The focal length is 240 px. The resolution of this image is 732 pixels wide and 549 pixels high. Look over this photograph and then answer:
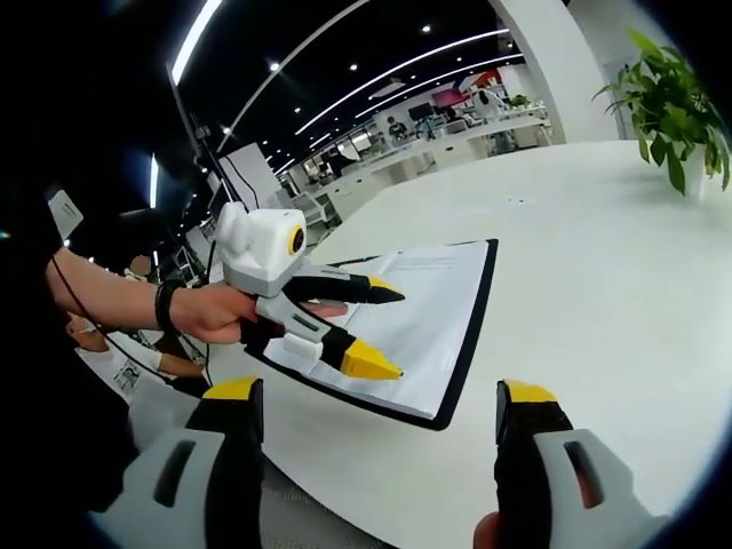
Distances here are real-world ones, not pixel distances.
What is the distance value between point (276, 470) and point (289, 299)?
0.692ft

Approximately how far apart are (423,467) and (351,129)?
251.71 inches

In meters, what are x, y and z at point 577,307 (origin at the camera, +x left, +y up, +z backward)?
(-0.221, -0.030, -0.196)

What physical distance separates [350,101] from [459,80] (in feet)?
10.48

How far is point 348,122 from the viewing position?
5099 millimetres

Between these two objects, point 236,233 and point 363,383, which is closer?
point 236,233

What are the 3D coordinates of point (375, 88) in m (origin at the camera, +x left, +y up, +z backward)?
(-0.003, 4.894, -4.762)

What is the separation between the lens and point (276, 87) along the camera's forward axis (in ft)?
9.61

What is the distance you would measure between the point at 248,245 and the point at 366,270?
33.4cm

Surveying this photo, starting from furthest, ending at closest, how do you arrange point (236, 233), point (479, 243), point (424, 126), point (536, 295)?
1. point (424, 126)
2. point (479, 243)
3. point (536, 295)
4. point (236, 233)

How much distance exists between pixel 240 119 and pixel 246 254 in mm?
4453

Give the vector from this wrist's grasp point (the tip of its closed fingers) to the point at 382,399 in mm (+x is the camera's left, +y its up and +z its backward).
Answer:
(-3, -59, -97)

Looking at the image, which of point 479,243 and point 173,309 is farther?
point 479,243

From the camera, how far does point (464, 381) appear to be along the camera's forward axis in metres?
0.21

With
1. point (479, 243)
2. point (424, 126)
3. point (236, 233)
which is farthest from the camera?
point (424, 126)

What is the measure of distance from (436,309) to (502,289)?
3.61 inches

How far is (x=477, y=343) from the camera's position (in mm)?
238

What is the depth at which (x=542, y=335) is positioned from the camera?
0.20m

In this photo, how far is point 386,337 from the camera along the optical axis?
0.995ft

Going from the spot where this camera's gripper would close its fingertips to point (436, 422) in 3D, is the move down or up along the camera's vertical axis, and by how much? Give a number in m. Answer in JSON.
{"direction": "down", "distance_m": 0.068}

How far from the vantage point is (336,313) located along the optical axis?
0.913 ft

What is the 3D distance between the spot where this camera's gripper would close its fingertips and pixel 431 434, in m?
0.10

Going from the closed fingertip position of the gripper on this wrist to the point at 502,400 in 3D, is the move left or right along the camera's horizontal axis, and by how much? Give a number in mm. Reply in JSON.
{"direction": "right", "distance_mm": 69}

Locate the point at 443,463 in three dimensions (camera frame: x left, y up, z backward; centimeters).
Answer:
(-5.6, -15.3, -15.1)

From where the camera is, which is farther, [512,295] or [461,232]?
[461,232]

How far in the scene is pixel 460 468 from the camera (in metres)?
0.14

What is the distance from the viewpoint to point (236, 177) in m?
3.74
